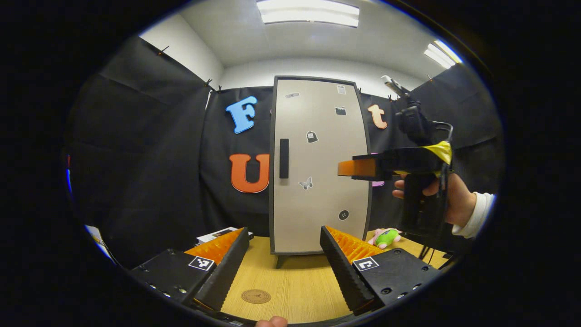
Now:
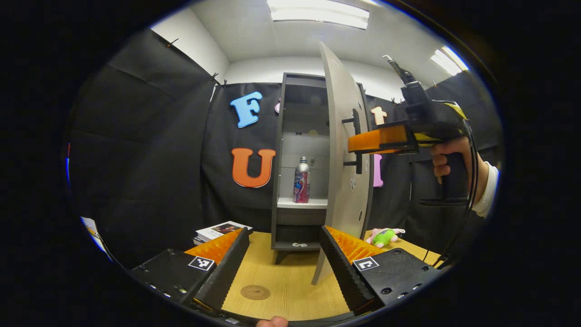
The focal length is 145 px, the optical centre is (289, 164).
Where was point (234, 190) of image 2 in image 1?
[234, 196]
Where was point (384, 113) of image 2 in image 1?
[381, 111]
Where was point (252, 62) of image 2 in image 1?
[246, 67]
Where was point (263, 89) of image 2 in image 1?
[258, 93]
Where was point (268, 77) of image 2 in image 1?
[262, 81]
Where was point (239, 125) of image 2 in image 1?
[236, 131]
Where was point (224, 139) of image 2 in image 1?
[222, 146]
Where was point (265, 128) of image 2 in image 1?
[262, 133]
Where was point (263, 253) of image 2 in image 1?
[263, 258]
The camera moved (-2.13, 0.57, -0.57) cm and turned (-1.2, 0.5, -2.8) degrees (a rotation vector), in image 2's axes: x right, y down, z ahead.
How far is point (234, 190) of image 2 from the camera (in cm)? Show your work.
Same point in image 1: (234, 196)
Lens distortion: too large to triangulate
Depth ≈ 89.3 cm
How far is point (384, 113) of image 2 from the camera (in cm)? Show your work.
Same point in image 1: (381, 111)
Lens distortion: too large to triangulate
Depth ≈ 106.3 cm
